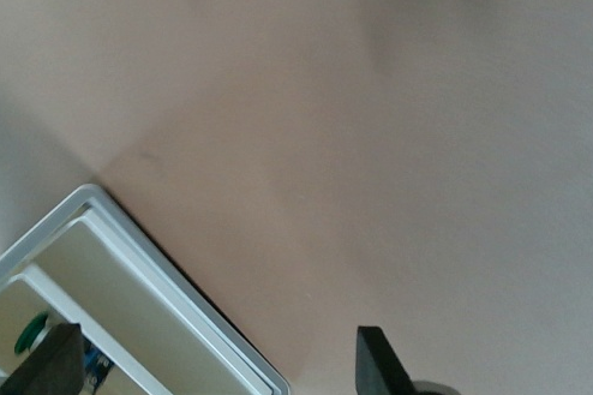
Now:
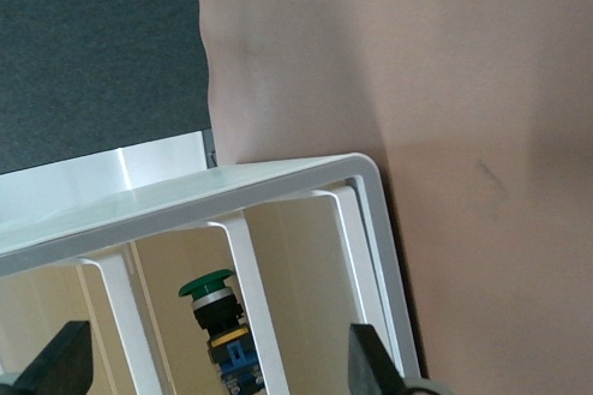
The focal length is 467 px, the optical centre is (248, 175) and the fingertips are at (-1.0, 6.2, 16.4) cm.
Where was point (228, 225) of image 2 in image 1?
[24, 272]
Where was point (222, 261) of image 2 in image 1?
[35, 309]
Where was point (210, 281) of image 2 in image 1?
[34, 327]
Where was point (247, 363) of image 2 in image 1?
[92, 356]
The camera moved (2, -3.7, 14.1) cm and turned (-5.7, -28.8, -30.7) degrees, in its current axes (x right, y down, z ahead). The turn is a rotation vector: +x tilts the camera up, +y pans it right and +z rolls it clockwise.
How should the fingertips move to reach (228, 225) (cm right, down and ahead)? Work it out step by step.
Match in image 1: (24, 272)
Lens distortion: small
Without the rotation = (24, 272) rotated by (5.7, 28.8, 30.7) degrees = (261, 163)
Parallax in y = 163 − 225 = -62 px
Pixels from centre = 163 − 175 = -12 px
Depth = (focal length × move down − pixels from centre × move ahead) ÷ parallax = (467 × (-3.7) − (-12) × 14.1) ÷ (-62) = (-1727.9 − (-169.2)) ÷ (-62) = -1558.7 ÷ (-62) = 25.1 cm
Right of the camera = (x − centre x) × depth ÷ focal length = (228 − 248) × 25.1 ÷ 467 = -1.1 cm
Down from the camera = (y − centre y) × depth ÷ focal length = (225 − 175) × 25.1 ÷ 467 = 2.7 cm
Offset = (right, down, depth) − fingertips = (-1.1, 2.7, 25.1) − (-1.0, 6.2, 16.4) = (-0.1, -3.5, 8.7) cm
Between the fingers? no
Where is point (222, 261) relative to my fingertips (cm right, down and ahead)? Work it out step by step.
Match in image 1: (35, 309)
Lens distortion: small
Without the rotation = (35, 309) rotated by (5.7, 28.8, 30.7) degrees = (253, 196)
Parallax in y = 196 − 261 = -65 px
Pixels from centre = 196 − 175 = 21 px
Depth = (focal length × move down − pixels from centre × move ahead) ÷ parallax = (467 × (-3.7) − 21 × 14.1) ÷ (-65) = (-1727.9 − 296.1) ÷ (-65) = -2024 ÷ (-65) = 31.1 cm
Right of the camera = (x − centre x) × depth ÷ focal length = (222 − 248) × 31.1 ÷ 467 = -1.7 cm
Down from the camera = (y − centre y) × depth ÷ focal length = (261 − 175) × 31.1 ÷ 467 = 5.7 cm
Offset = (right, down, depth) − fingertips = (-1.7, 5.7, 31.1) − (-1.0, 6.2, 16.4) = (-0.7, -0.5, 14.7) cm
Between the fingers? no
